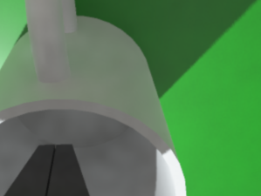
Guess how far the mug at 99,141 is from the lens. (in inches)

7.4 inches

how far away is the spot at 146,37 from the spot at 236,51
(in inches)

1.7 inches

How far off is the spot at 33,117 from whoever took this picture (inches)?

7.0 inches

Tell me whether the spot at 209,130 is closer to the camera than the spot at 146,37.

no

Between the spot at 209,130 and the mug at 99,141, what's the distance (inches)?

2.3 inches

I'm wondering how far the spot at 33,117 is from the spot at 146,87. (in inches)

3.0 inches

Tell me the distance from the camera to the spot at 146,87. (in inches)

5.0 inches

